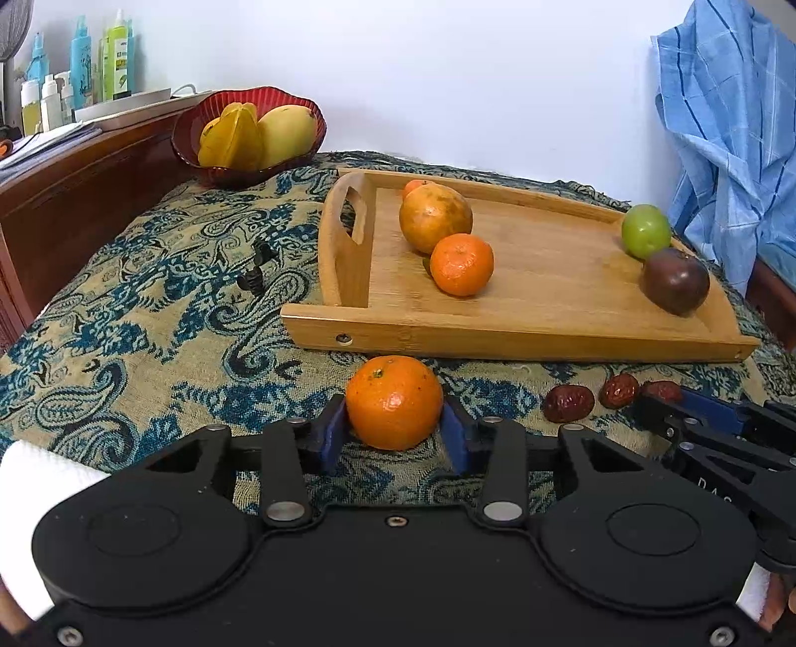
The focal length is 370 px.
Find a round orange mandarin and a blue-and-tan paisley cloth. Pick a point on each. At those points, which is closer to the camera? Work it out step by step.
Round orange mandarin: pixel (393, 402), depth ≈ 13.3 cm
Blue-and-tan paisley cloth: pixel (149, 318), depth ≈ 20.0 cm
Comparison: 13.3 < 20.0
Closer: round orange mandarin
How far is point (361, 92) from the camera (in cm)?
58.5
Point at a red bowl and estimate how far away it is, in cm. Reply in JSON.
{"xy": [189, 145], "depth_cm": 39.8}
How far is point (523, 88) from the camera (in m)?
0.571
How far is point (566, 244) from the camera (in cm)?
32.5
